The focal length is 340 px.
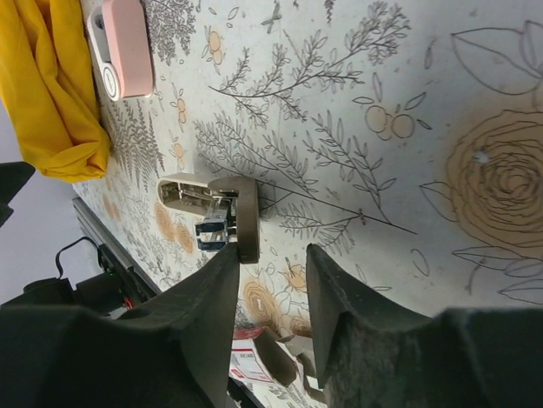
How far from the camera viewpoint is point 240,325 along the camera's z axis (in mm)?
262

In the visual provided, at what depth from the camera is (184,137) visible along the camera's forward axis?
0.24 metres

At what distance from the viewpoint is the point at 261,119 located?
6.66 inches

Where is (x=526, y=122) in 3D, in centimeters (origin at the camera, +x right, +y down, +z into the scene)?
(6.6, -2.1, 8.7)

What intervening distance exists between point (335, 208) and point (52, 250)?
81.1cm

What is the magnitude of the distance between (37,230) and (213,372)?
802 mm

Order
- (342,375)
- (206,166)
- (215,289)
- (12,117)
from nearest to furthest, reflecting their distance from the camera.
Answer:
1. (342,375)
2. (215,289)
3. (206,166)
4. (12,117)

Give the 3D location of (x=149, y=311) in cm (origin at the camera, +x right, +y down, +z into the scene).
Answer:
(-2.7, 2.4, 7.4)

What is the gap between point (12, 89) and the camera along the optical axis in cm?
32.3

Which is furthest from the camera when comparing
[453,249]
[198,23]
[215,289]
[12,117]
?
[12,117]

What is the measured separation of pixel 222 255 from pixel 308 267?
3.6 cm

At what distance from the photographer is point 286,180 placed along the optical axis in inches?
6.64

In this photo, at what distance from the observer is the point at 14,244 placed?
705mm

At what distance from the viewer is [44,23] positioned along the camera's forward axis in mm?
326

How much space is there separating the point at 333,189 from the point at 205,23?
0.375 ft

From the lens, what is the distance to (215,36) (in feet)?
0.58

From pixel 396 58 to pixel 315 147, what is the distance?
0.05 m

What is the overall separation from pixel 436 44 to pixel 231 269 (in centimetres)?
9.8

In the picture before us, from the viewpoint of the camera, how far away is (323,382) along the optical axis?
0.322ft

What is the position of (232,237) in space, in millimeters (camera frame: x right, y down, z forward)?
(-19, 17, 170)

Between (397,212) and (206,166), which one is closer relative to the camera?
(397,212)

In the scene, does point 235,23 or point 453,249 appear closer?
point 453,249

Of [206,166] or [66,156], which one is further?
[66,156]
